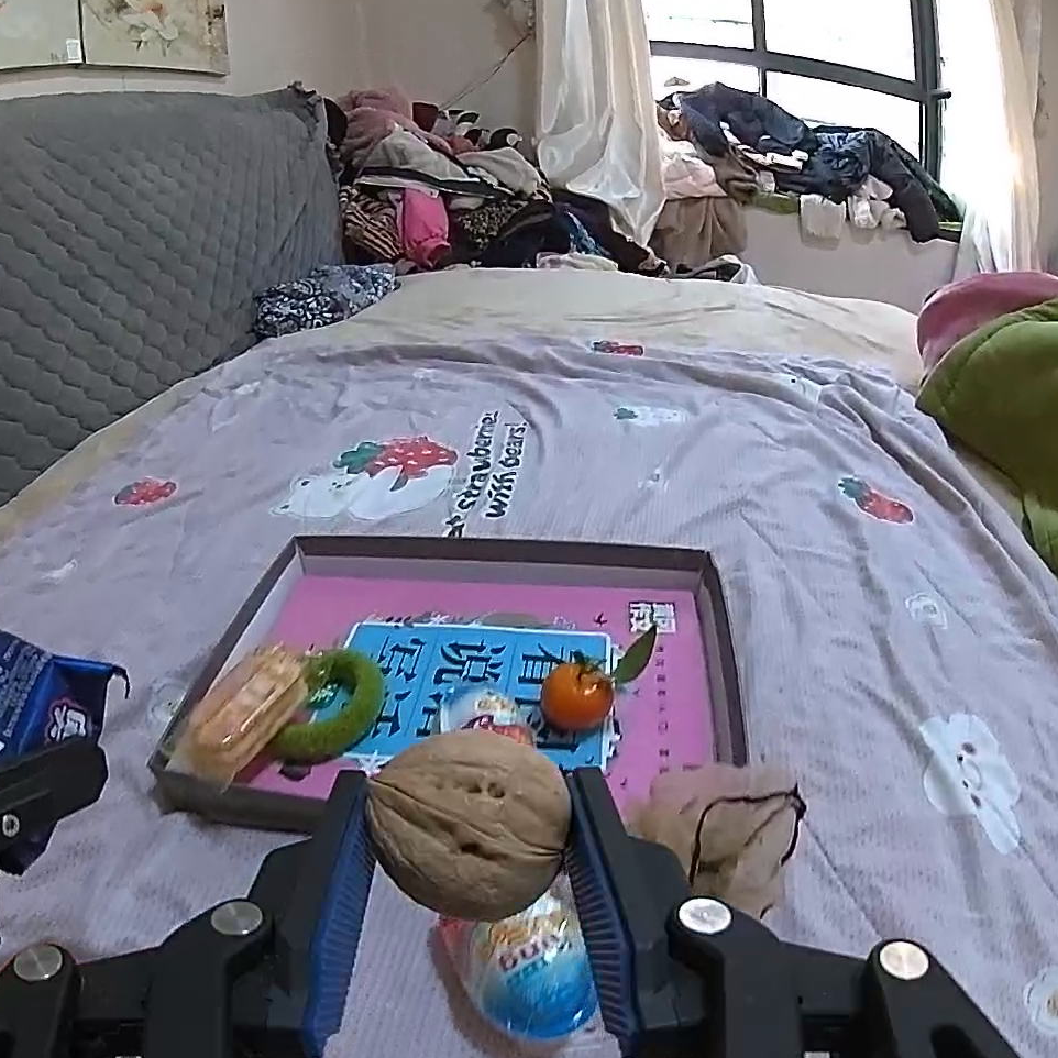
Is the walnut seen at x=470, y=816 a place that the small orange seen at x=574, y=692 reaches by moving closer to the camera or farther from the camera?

Closer.

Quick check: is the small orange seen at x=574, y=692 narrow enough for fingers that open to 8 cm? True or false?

True.

